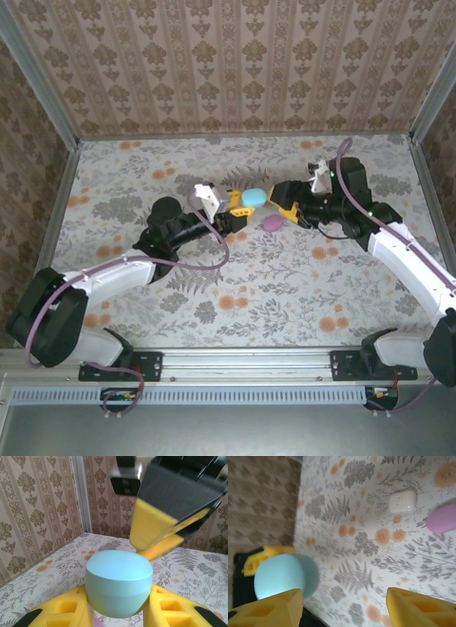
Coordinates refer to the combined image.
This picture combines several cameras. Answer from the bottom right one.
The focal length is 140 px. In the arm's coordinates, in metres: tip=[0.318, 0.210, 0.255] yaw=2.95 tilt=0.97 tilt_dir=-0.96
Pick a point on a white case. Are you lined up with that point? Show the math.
White case: pixel (402, 501)
Going straight down, the gripper lands at: (437, 574)
Gap right in the image ≈ -0.040 m
Gap up in the image ≈ 0.151 m
Image right, in the arm's axes = (cos(yaw), sin(yaw)) = (cos(2.95), sin(2.95)) = (-0.982, 0.190)
Image up, in the arm's axes = (-sin(yaw), cos(yaw)) = (-0.190, -0.982)
Move = gap right · image right + gap up · image up = -0.040 · (-0.982, 0.190) + 0.151 · (-0.190, -0.982) = (0.011, -0.156) m
Goal = tip + move = (0.318, 0.210) + (0.011, -0.156) = (0.329, 0.054) m
Distance to move = √(0.011² + (-0.156)²) = 0.156 m
Lined up (within 0.02 m)? 0.156 ≥ 0.02, so no
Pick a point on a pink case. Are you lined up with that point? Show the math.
Pink case: pixel (442, 518)
Going straight down, the gripper lands at: (437, 574)
Gap right in the image ≈ 0.025 m
Gap up in the image ≈ 0.095 m
Image right, in the arm's axes = (cos(yaw), sin(yaw)) = (cos(2.95), sin(2.95)) = (-0.982, 0.190)
Image up, in the arm's axes = (-sin(yaw), cos(yaw)) = (-0.190, -0.982)
Move = gap right · image right + gap up · image up = 0.025 · (-0.982, 0.190) + 0.095 · (-0.190, -0.982) = (-0.043, -0.089) m
Goal = tip + move = (0.318, 0.210) + (-0.043, -0.089) = (0.275, 0.121) m
Distance to move = √((-0.043)² + (-0.089)²) = 0.099 m
Lined up (within 0.02 m)? 0.099 ≥ 0.02, so no
